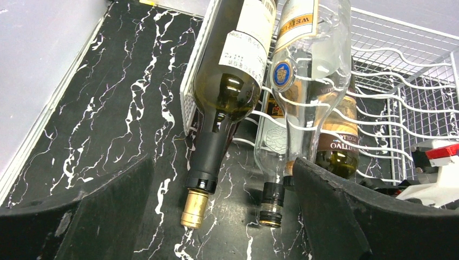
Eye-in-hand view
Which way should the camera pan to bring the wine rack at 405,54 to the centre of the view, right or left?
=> right
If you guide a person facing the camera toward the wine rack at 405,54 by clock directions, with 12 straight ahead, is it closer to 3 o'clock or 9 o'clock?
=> 9 o'clock
